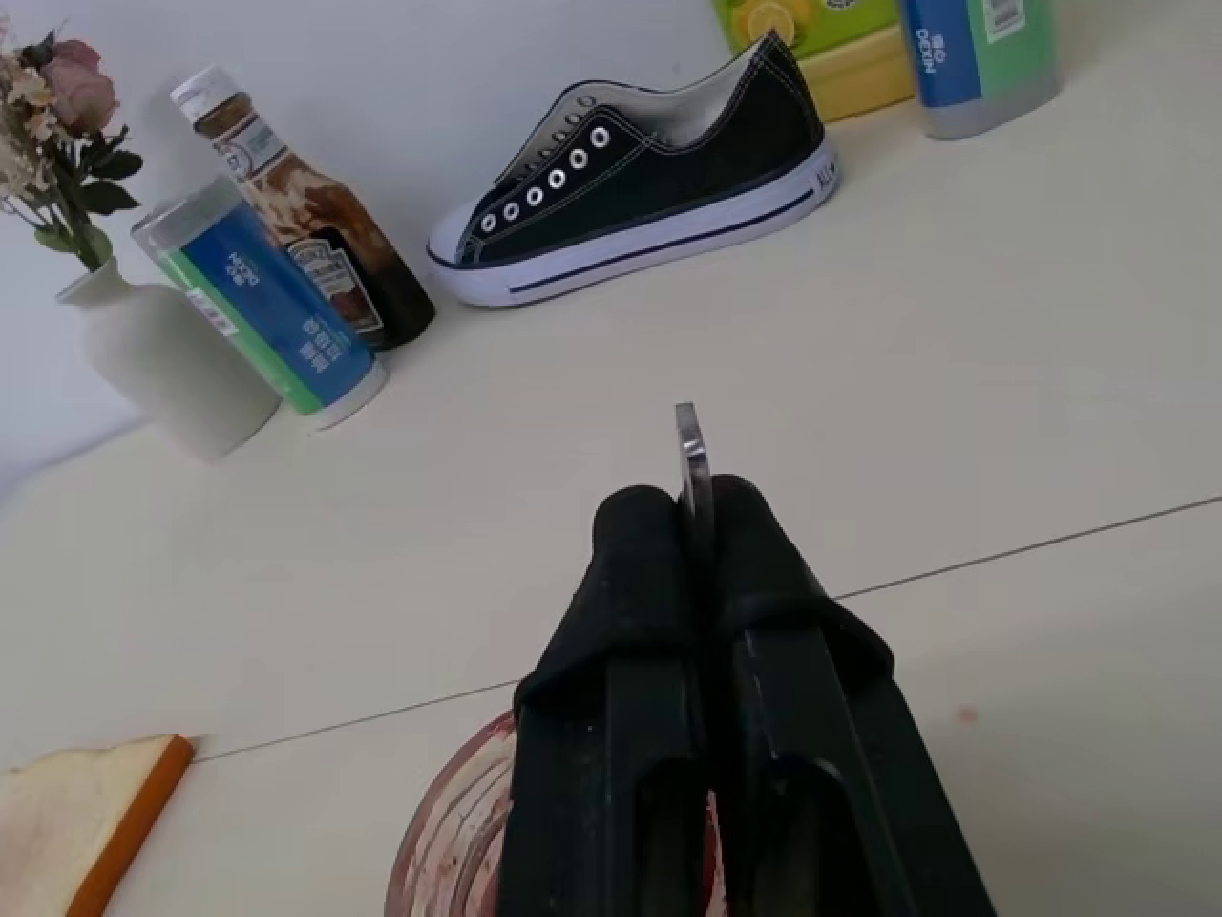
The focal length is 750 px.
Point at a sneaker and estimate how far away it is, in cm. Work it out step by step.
Pixel: (634, 180)
Endpoints: (597, 82), (649, 264)
Apparent size = sqrt((649 - 597)^2 + (264 - 82)^2) = 189 px
Real size ≈ 10.0 cm
Distance = focal length * real size / apparent size = 750 * 10.0 / 189 = 39.7 cm
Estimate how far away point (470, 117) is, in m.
0.51
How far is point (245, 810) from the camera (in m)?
0.26
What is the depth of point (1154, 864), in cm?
13.4
